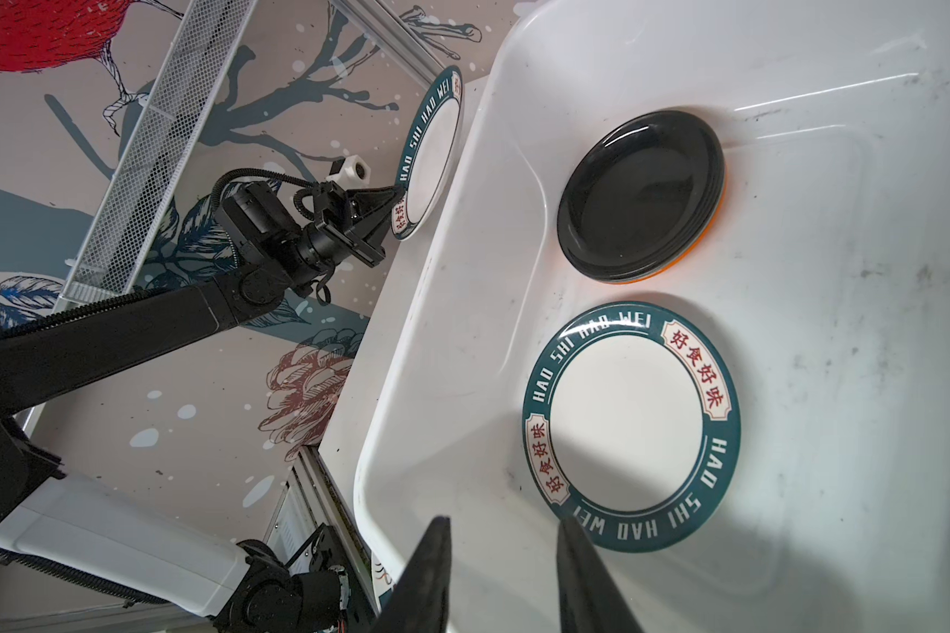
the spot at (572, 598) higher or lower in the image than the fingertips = lower
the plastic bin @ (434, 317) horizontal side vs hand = left
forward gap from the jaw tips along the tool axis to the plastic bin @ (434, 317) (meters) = 0.221
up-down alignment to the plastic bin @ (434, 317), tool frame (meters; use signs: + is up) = -0.050
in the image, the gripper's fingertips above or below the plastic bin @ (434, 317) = below
